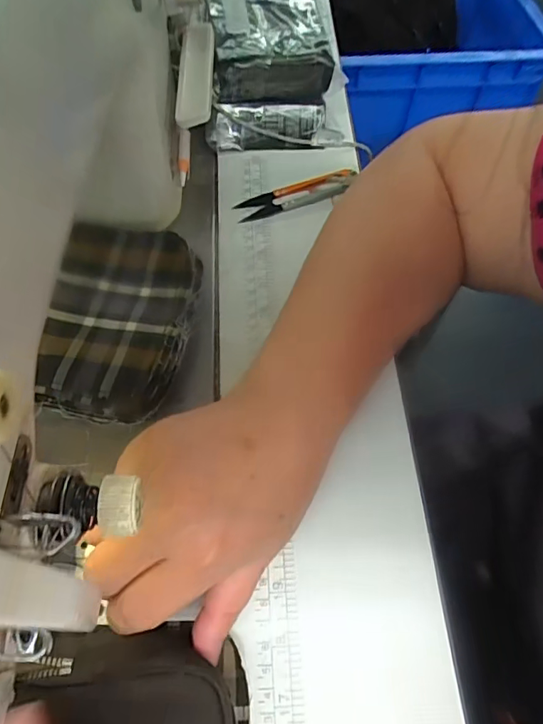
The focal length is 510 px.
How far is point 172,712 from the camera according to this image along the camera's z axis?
0.725 ft

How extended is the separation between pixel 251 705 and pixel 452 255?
27.4 cm

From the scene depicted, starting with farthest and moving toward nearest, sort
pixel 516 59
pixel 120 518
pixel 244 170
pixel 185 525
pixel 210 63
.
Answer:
1. pixel 516 59
2. pixel 244 170
3. pixel 210 63
4. pixel 185 525
5. pixel 120 518

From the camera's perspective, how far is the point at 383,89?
612mm

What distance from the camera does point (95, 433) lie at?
307 mm

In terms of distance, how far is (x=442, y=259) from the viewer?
1.037 feet

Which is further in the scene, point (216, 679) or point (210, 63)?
point (210, 63)

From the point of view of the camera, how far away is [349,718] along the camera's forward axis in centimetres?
24.5

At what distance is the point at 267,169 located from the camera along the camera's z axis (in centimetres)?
41.8

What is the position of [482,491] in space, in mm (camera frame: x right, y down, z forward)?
(181, 111, 435)

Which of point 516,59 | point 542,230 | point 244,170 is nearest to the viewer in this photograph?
point 542,230

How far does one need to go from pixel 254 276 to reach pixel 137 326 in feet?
0.320

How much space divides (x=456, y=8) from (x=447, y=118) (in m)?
0.543

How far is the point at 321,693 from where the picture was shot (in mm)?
250

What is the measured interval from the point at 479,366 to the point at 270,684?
0.328 m

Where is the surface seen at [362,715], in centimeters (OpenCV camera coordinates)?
(4.4, 17.2, 24.6)

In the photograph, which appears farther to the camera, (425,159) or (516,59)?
(516,59)

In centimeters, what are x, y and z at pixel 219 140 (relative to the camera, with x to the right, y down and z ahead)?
(-4.1, -17.6, 40.4)

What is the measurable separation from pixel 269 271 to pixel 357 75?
1.137 ft

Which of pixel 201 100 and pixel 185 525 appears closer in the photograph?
pixel 185 525

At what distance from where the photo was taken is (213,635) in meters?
0.242

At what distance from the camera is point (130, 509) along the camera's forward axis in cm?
16.2

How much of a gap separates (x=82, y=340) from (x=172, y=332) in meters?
0.055
